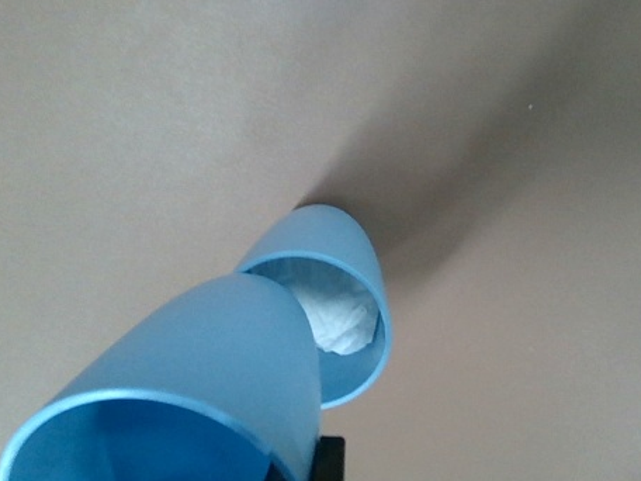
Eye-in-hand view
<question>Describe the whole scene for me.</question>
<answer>Two plain blue cups are seen close up against a beige surface, with the nearer one at the bottom left by a black gripper finger. The farther cup has something white and crumpled inside it. A soft shadow stretches across the surface towards the upper right.</answer>
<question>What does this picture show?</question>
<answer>It shows two blue cups over a plain beige surface, one of them with a crumpled white item inside.</answer>
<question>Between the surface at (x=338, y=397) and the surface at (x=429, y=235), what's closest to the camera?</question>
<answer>the surface at (x=338, y=397)</answer>
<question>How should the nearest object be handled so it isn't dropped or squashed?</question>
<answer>Grip it gently but securely by its wall, without squeezing too hard.</answer>
